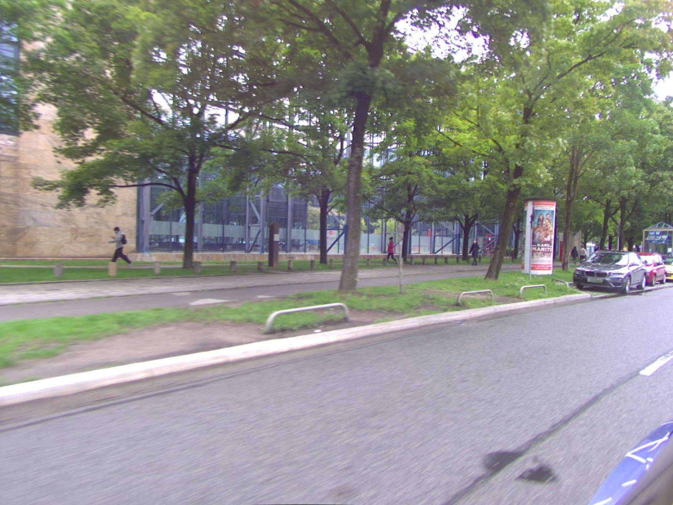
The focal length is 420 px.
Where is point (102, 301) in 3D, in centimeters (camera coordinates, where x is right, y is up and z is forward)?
(-490, -99, 840)

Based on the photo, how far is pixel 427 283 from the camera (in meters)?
15.2

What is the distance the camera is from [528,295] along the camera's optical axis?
43.4 feet

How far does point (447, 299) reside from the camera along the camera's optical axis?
37.0 ft

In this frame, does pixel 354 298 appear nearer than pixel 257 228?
Yes

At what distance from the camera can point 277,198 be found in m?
31.7

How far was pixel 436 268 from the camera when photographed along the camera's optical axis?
77.0 ft

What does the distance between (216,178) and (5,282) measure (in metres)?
13.2

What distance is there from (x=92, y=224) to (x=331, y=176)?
1391 cm

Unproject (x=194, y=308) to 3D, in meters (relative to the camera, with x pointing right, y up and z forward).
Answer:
(-2.80, -1.07, 8.06)

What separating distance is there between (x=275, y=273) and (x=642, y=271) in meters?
15.0

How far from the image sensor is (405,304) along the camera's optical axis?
32.8 feet

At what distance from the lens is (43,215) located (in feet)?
67.3

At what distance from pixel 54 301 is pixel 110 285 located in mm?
2627

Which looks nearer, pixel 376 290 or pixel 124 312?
pixel 124 312

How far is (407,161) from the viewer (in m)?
21.3

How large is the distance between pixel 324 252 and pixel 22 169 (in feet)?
52.0

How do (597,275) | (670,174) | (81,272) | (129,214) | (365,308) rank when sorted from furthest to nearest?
(670,174) → (129,214) → (597,275) → (81,272) → (365,308)

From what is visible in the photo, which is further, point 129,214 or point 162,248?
point 162,248

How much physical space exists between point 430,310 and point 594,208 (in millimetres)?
40154

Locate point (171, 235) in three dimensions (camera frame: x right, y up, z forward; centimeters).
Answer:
(-1036, 101, 2556)

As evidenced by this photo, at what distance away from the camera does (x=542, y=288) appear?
1495 centimetres

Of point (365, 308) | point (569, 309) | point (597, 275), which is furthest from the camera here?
point (597, 275)
